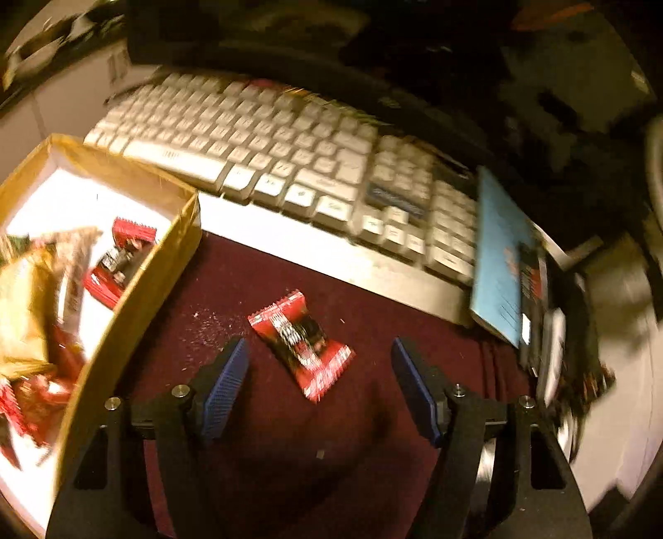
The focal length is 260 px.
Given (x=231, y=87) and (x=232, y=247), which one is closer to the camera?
(x=232, y=247)

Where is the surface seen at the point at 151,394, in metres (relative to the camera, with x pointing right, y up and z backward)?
(-0.096, -0.068, -0.110)

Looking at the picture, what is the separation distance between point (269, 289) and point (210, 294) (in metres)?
0.04

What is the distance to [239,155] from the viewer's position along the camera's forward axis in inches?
6.92

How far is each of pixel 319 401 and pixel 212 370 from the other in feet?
0.24

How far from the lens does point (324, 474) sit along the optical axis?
120 millimetres

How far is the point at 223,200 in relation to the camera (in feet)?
0.57

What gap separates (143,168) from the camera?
13.4cm

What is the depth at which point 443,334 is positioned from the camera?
0.584 feet

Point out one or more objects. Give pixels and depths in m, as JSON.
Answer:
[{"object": "dark red cloth", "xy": [257, 435], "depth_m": 0.121}, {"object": "red snack packet", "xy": [301, 341], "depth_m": 0.140}]

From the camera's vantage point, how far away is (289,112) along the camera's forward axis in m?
0.20

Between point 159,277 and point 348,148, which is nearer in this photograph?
point 159,277

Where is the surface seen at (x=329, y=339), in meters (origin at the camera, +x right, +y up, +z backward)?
(0.005, -0.038, -0.143)

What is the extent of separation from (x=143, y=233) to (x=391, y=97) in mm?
241

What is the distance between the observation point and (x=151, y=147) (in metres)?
0.16

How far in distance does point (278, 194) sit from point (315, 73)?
0.14 metres

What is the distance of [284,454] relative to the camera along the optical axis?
120mm

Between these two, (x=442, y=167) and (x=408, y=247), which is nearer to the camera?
(x=408, y=247)
